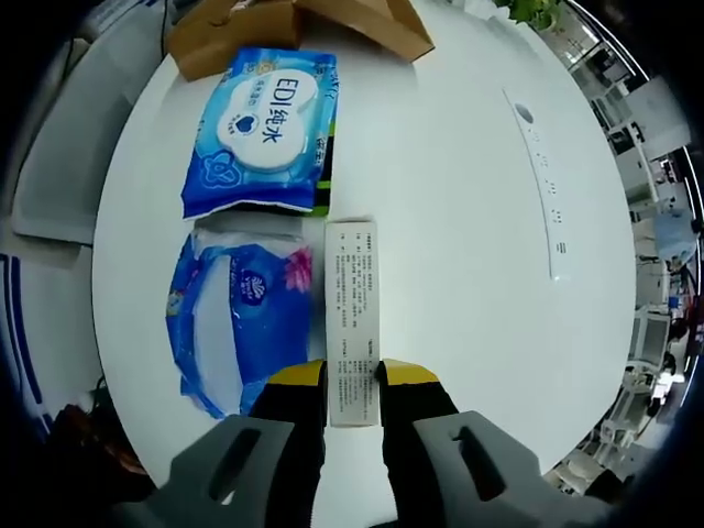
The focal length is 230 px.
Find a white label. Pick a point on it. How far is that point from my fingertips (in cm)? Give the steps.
Where the fingertips would meet: pixel (372, 354), depth ≈ 12.8 cm
White label: pixel (350, 241), depth ≈ 12.4 cm
Forward = object depth - fingertip depth = 12.4 - 12.8 = -0.4 cm
Right of the fingertips ≈ -1.3 cm
Down from the fingertips ≈ -6.5 cm
Total distance = sqrt(forward^2 + right^2 + down^2) = sqrt((-0.4)^2 + (-1.3)^2 + (-6.5)^2) = 6.6 cm
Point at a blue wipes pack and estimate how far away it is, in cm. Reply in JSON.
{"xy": [267, 116], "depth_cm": 14.5}
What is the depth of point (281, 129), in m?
0.147
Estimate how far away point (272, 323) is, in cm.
12.0
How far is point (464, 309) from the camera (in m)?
0.190
